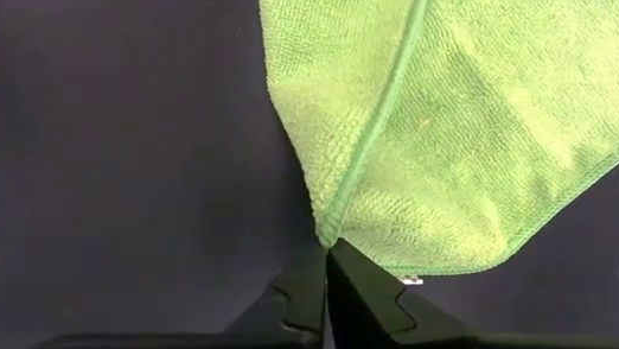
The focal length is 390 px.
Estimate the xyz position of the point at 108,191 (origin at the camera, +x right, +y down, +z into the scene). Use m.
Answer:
(-0.094, 0.008, 0.175)

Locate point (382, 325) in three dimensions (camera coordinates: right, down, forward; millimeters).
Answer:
(12, 24, 61)

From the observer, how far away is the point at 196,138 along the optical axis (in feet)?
0.580

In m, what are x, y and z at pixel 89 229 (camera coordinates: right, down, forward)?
(-0.104, 0.026, 0.175)

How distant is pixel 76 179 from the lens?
0.574 ft

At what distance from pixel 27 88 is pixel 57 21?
34mm

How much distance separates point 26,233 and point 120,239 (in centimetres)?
4.5

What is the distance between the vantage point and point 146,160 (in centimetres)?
17.6

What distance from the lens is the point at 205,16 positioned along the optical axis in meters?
0.176

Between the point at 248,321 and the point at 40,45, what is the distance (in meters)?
0.183

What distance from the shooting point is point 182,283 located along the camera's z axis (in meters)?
0.176

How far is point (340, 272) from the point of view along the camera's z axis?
3.30 inches

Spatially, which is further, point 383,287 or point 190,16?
point 190,16

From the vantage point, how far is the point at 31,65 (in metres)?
0.174

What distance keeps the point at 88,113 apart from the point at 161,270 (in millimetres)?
81

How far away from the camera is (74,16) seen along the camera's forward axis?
17.5cm

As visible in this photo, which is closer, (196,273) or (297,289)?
(297,289)

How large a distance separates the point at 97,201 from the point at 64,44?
75mm

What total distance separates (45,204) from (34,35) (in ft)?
0.261

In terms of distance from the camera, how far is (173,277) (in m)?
0.176

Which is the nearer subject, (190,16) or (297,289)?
(297,289)
